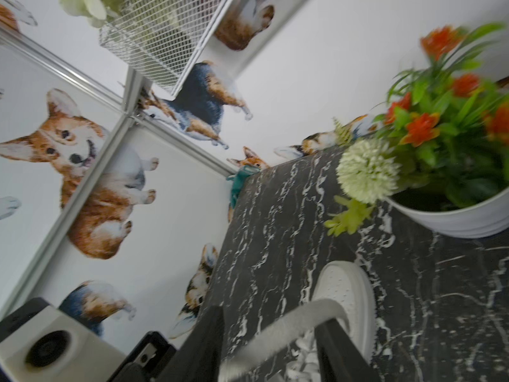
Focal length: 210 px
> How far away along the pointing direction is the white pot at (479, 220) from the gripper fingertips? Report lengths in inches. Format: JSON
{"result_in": 4.0}
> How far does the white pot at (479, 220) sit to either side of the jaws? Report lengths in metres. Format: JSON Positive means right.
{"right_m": 0.190}
